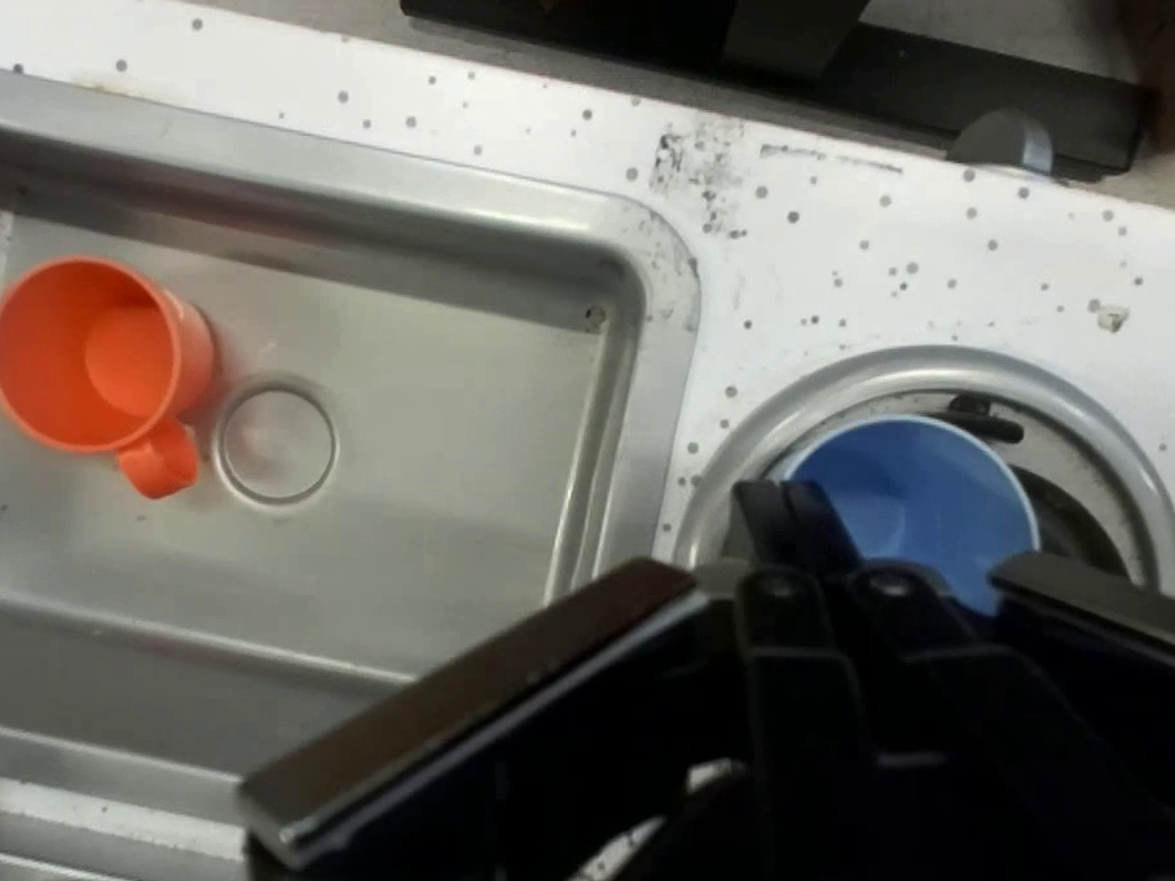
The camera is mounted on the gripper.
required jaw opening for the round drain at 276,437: 4.1 cm.
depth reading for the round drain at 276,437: 32.8 cm.
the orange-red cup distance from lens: 32.0 cm.
